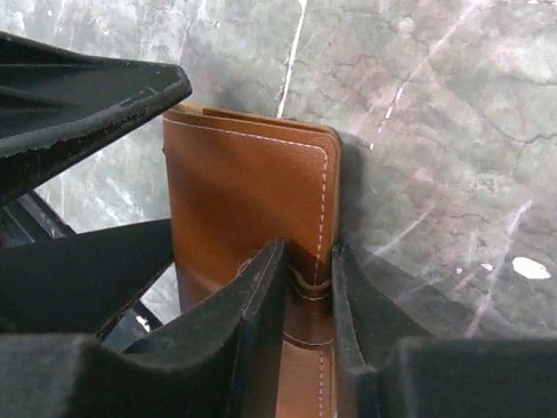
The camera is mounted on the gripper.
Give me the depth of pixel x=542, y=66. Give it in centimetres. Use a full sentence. The scene depth at pixel x=542, y=66 is 9.7 centimeters.
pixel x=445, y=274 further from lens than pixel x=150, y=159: No
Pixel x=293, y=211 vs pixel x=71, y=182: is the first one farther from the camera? No
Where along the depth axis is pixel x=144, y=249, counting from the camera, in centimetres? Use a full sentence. In this image, the depth of pixel x=144, y=249 is roughly 19.5 centimeters.
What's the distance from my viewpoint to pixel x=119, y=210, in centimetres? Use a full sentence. The camera sees pixel x=119, y=210 at a depth of 24.9 centimeters.
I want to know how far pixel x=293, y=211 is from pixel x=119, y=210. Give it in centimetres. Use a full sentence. The 3D distance between pixel x=293, y=211 and pixel x=119, y=210 comes to 13.3 centimeters.
